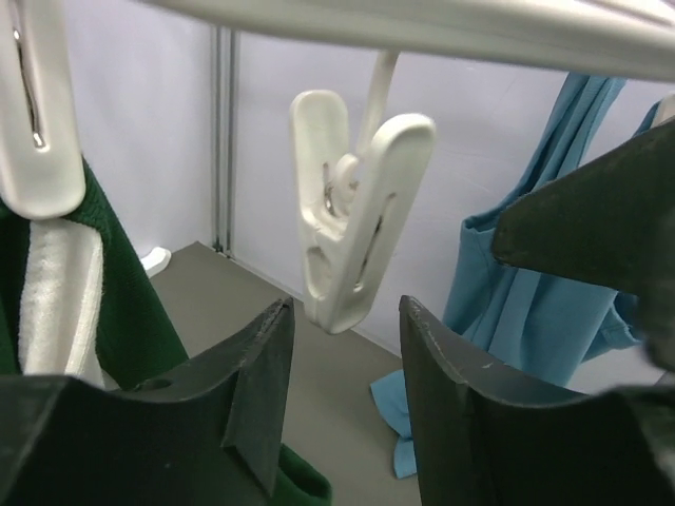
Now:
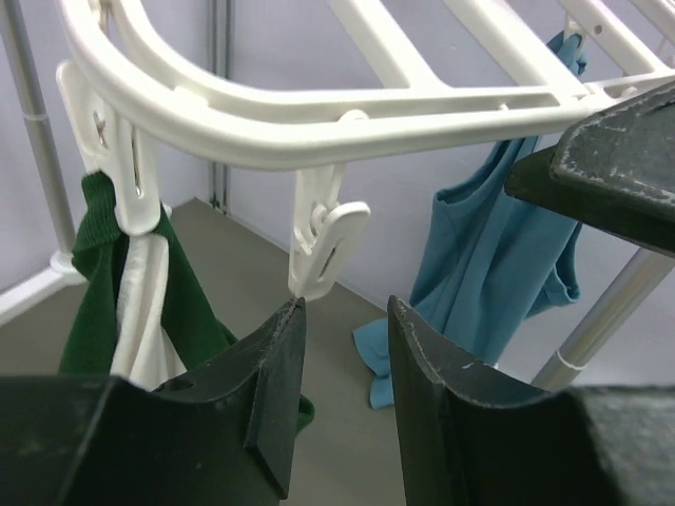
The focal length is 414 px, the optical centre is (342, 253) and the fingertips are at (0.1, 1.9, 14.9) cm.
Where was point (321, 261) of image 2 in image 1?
[358, 253]
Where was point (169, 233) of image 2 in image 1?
[102, 221]
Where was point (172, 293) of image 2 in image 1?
[116, 329]
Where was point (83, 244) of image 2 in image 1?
out of view
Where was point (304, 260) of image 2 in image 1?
[330, 257]
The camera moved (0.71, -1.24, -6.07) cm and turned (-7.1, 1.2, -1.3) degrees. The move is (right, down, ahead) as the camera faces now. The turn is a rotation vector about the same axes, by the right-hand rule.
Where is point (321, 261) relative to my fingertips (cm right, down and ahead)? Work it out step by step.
Same point in image 1: (358, 253)
Lens distortion: small
With the camera's turn undone = (358, 253) rotated by (7.1, -1.2, 1.3) degrees = (350, 202)
Shift in y = 202 − 261 = -59 px
Pixels from centre = 202 − 253 = -51 px
Depth = (focal length × move down − pixels from centre × move ahead) ÷ shift = (414 × (-1.24) − (-51) × (-6.07)) ÷ (-59) = (-513.36 − 309.57) ÷ (-59) = -822.93 ÷ (-59) = 13.9 cm
Right of the camera = (x − centre x) × depth ÷ focal length = (321 − 342) × 13.9 ÷ 414 = -0.7 cm
Down from the camera = (y − centre y) × depth ÷ focal length = (261 − 253) × 13.9 ÷ 414 = 0.3 cm
Offset = (right, down, depth) − fingertips = (-0.7, 0.3, 13.9) − (0.1, 1.9, 14.9) = (-0.8, -1.6, -1.0) cm
Between the fingers? no
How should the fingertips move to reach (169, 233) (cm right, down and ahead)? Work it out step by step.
Same point in image 1: (102, 221)
Lens distortion: small
With the camera's turn undone = (102, 221) rotated by (7.1, -1.2, 1.3) degrees = (87, 162)
Shift in x = 87 − 169 = -82 px
Pixels from centre = 87 − 342 = -255 px
Depth = (focal length × move right − pixels from centre × move ahead) ÷ shift = (414 × 0.71 − (-255) × (-6.07)) ÷ (-82) = (293.94 − 1547.85) ÷ (-82) = -1253.91 ÷ (-82) = 15.3 cm
Right of the camera = (x − centre x) × depth ÷ focal length = (169 − 342) × 15.3 ÷ 414 = -6.4 cm
Down from the camera = (y − centre y) × depth ÷ focal length = (233 − 253) × 15.3 ÷ 414 = -0.7 cm
Offset = (right, down, depth) − fingertips = (-6.4, -0.7, 15.3) − (0.1, 1.9, 14.9) = (-6.5, -2.6, 0.4) cm
Between the fingers? no
